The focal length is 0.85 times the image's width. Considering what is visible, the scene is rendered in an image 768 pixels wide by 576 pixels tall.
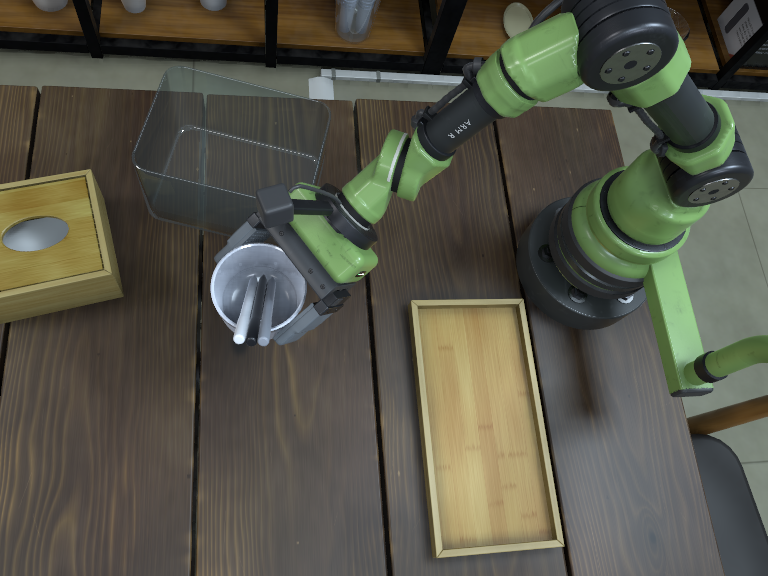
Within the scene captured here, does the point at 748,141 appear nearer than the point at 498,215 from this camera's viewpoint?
No

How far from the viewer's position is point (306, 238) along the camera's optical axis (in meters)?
0.58

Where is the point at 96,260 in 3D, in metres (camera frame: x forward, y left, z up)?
(0.720, 0.316, 0.030)

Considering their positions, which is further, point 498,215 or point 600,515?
point 498,215

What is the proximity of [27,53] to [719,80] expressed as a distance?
6.666 ft

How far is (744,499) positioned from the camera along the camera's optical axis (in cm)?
112.8

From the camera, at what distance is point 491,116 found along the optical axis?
1.621ft

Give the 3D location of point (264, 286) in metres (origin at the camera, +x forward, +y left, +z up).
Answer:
(0.633, 0.115, 0.001)

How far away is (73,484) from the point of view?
2.282 ft

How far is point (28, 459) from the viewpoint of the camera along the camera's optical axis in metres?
0.70

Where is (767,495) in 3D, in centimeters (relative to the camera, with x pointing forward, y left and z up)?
(163.6, -95.7, -51.8)

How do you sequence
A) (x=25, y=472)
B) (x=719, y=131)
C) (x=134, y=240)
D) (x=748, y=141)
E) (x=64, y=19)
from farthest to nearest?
(x=748, y=141) → (x=64, y=19) → (x=134, y=240) → (x=25, y=472) → (x=719, y=131)

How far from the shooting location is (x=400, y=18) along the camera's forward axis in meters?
1.91

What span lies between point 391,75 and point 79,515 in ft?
4.99

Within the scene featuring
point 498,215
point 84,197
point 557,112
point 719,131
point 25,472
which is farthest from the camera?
point 557,112

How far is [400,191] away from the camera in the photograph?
56.3 centimetres

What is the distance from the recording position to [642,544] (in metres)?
0.78

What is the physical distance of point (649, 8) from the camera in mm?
415

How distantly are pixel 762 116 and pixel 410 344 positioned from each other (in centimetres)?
187.1

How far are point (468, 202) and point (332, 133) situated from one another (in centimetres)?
21.3

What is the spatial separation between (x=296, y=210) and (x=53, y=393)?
403 mm

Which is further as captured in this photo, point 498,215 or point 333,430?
point 498,215

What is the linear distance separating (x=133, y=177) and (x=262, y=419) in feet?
1.16
